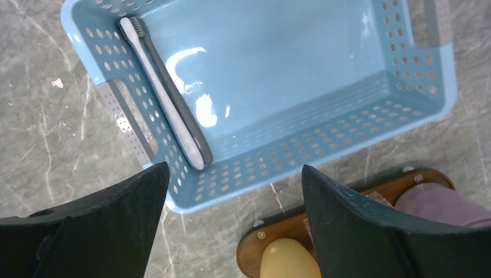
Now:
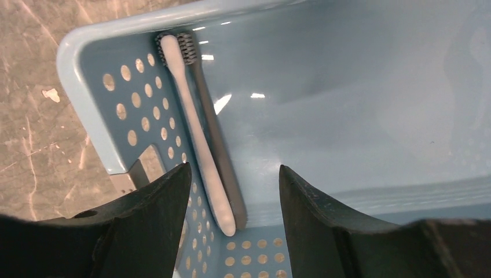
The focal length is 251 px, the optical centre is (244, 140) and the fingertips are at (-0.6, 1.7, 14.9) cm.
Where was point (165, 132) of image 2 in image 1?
[132, 78]
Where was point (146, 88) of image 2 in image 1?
[115, 47]
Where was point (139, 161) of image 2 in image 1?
[113, 81]
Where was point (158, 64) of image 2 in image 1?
[121, 39]
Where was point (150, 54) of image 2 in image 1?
[115, 32]
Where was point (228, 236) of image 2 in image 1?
[199, 170]
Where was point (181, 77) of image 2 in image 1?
[137, 43]
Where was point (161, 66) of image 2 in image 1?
[123, 40]
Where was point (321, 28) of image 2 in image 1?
out of view
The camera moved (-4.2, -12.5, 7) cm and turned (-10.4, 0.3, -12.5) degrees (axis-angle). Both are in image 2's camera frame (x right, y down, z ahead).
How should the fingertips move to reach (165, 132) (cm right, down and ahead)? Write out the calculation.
Match in image 1: (132, 78)
Lens distortion: small
With the camera's turn undone = (132, 78) rotated by (10.4, -0.3, 12.5) degrees = (145, 1)
Disparity in y = 1 − 132 = -131 px
Pixels from centre = 1 − 140 = -139 px
Depth = (focal length × move down − pixels from centre × move ahead) / disparity = (251 × (-12.5) − (-139) × 7) / (-131) = (-3137.5 − (-973)) / (-131) = -2164.5 / (-131) = 16.5 cm
Right of the camera = (x − centre x) × depth / focal length = (165 − 244) × 16.5 / 251 = -5.2 cm
Down from the camera = (y − centre y) × depth / focal length = (132 − 140) × 16.5 / 251 = -0.5 cm
Offset = (right, down, depth) − fingertips = (-5.2, -0.5, 16.5) − (-0.6, 1.7, 14.9) = (-4.6, -2.2, 1.6) cm
Between the fingers? no
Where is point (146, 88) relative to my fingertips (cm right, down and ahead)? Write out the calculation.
Match in image 1: (115, 47)
Lens distortion: small
With the camera's turn undone = (115, 47) rotated by (10.4, -0.3, 12.5) degrees = (131, -39)
Disparity in y = -39 − 88 = -127 px
Pixels from centre = -39 − 140 = -179 px
Depth = (focal length × move down − pixels from centre × move ahead) / disparity = (251 × (-12.5) − (-179) × 7) / (-127) = (-3137.5 − (-1253)) / (-127) = -1884.5 / (-127) = 14.8 cm
Right of the camera = (x − centre x) × depth / focal length = (146 − 244) × 14.8 / 251 = -5.8 cm
Down from the camera = (y − centre y) × depth / focal length = (88 − 140) × 14.8 / 251 = -3.1 cm
Offset = (right, down, depth) − fingertips = (-5.8, -3.1, 14.8) − (-0.6, 1.7, 14.9) = (-5.2, -4.8, -0.1) cm
Between the fingers? no
